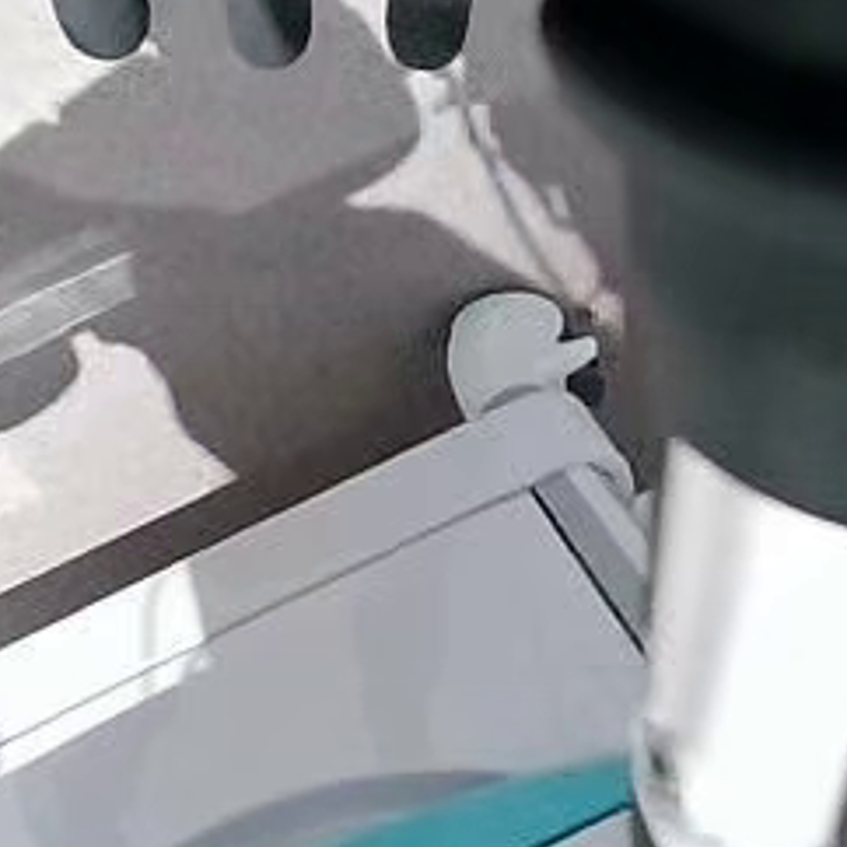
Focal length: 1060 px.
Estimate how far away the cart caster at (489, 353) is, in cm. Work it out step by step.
True size: about 9.0 cm
Edges: (448, 366), (565, 331)
Size in the image = sqrt((565 - 448)^2 + (366 - 331)^2) = 122 px
Depth = focal length * true size / size in the image = 1060 * 9.0 / 122 = 78.2 cm
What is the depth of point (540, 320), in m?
0.78
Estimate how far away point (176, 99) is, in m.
0.68
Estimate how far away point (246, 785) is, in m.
0.55
